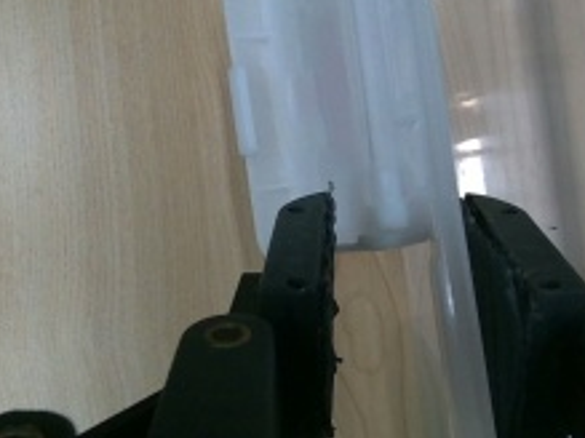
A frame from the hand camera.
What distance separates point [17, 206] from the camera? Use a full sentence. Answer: Point [17, 206] lies at roughly 0.187 m from the camera.
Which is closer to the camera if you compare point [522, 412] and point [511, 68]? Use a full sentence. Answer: Between point [522, 412] and point [511, 68], the lens is nearest to point [522, 412].
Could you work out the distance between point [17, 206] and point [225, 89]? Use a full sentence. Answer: Between point [17, 206] and point [225, 89], the distance is 0.074 m.
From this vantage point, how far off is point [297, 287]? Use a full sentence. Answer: The camera is separated from point [297, 287] by 0.079 m.
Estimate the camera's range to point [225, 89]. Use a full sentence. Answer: From the viewpoint of this photo, point [225, 89] is 0.183 m away.
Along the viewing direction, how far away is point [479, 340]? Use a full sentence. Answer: Looking through the camera, point [479, 340] is about 0.084 m away.
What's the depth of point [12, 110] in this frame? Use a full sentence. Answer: By my estimate, point [12, 110] is 0.187 m from the camera.
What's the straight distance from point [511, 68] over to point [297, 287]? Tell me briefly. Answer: Straight-line distance, point [511, 68] to point [297, 287]: 0.132 m.
